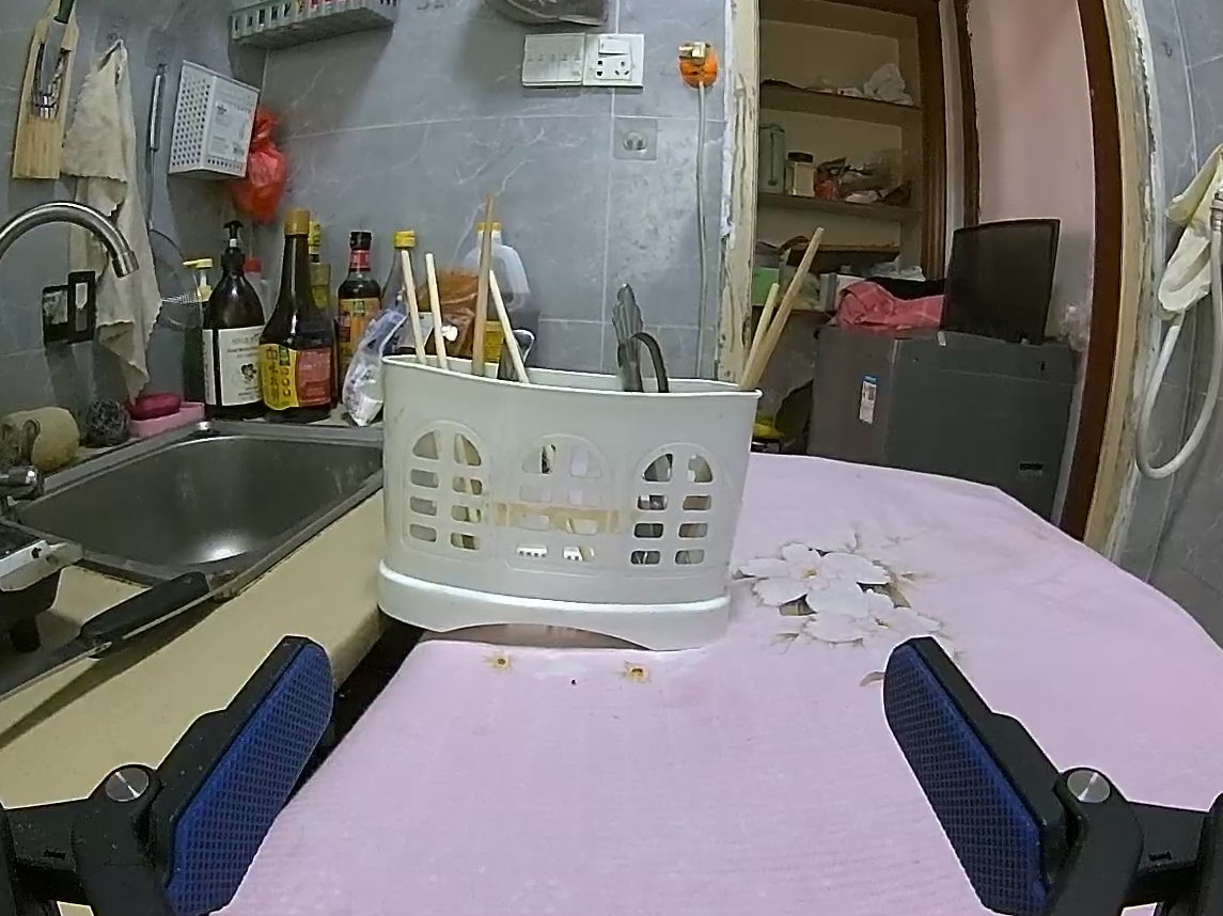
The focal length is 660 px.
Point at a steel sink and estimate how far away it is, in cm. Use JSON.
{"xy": [204, 501], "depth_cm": 68.1}
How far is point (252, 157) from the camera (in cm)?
79.3
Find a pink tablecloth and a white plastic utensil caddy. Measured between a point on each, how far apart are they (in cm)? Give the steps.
Pink tablecloth: pixel (706, 805), depth ≈ 20.6 cm
White plastic utensil caddy: pixel (562, 490), depth ≈ 29.6 cm
Difference in the image plane ≈ 12.1 cm
Depth difference = 29.6 - 20.6 = 9.0 cm
Distance = √(difference in the image plane² + depth difference²) = √(12.1² + 9.0²) = 15.1 cm
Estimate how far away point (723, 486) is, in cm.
31.3
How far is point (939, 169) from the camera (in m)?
1.83
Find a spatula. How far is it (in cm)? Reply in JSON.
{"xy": [140, 607], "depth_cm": 25.5}
